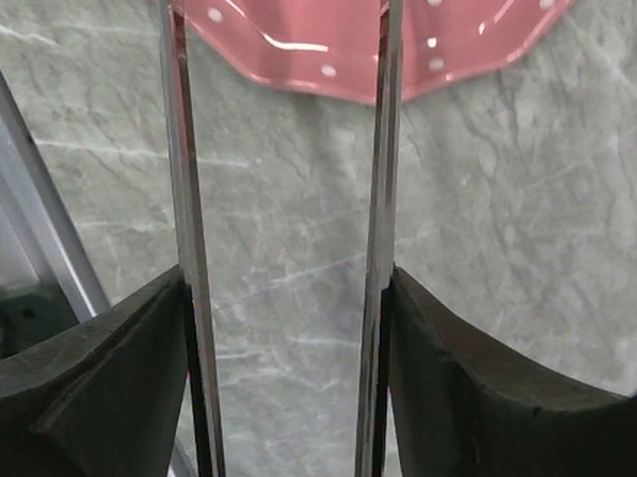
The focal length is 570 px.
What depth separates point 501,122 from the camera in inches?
9.66

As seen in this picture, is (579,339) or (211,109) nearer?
(211,109)

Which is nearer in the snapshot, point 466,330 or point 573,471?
point 573,471

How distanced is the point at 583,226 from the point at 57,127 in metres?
0.24

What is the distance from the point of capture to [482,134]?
0.812ft

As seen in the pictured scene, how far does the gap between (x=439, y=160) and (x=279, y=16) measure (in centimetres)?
9.3

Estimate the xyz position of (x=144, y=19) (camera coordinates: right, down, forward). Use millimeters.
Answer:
(-70, -88, 222)

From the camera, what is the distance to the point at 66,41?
0.737ft

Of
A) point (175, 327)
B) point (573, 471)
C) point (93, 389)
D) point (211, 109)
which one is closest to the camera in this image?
point (573, 471)

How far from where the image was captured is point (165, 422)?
0.390ft

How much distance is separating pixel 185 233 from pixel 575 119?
17.9 cm

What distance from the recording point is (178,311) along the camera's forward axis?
0.13 m

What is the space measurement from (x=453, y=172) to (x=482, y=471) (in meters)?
0.20

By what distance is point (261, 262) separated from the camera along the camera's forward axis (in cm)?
27.2

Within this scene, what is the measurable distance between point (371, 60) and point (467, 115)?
5.2cm

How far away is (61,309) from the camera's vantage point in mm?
274

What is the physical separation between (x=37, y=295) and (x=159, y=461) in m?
0.19

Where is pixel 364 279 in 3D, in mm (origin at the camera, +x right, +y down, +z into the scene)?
(22, 20, 278)

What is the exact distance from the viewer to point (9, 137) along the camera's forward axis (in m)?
0.24

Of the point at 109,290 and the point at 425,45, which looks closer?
the point at 425,45

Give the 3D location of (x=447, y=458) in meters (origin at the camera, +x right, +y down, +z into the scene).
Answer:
(0.017, 0.029, 0.077)

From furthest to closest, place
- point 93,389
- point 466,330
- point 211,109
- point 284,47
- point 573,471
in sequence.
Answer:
point 211,109 → point 284,47 → point 466,330 → point 93,389 → point 573,471

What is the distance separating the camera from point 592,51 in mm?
233
